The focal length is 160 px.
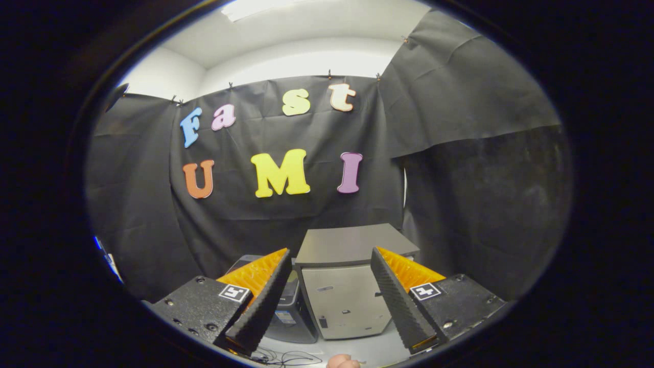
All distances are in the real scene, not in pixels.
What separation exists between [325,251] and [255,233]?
2.446ft

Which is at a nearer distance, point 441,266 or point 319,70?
point 441,266

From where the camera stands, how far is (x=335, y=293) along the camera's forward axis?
39.8cm

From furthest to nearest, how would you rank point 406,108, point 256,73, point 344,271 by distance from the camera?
point 256,73
point 406,108
point 344,271

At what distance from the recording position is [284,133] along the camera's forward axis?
958 mm

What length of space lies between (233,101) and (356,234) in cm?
130.5

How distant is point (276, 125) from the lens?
0.95 m

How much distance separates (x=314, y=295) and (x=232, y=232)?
88.9 cm

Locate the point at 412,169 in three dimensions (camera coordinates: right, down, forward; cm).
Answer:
(45.4, -10.8, 84.4)

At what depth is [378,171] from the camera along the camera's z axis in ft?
3.33

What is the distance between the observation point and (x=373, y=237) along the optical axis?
0.55 metres

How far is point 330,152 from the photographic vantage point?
99.7cm

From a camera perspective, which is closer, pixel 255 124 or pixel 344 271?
pixel 344 271

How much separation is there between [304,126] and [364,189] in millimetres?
597

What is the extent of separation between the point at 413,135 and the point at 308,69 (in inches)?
36.68

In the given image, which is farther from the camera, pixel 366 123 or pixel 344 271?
pixel 366 123

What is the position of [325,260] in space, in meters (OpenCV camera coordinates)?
(-0.018, 0.235, 0.409)

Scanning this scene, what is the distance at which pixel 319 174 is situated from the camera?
1.00 m

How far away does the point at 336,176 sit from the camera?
1.01 m

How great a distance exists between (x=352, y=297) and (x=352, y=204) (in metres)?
0.69

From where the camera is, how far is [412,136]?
72.9 cm

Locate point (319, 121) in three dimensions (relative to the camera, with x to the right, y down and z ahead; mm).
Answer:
(-77, -467, 971)

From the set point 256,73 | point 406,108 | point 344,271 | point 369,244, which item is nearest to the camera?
point 344,271
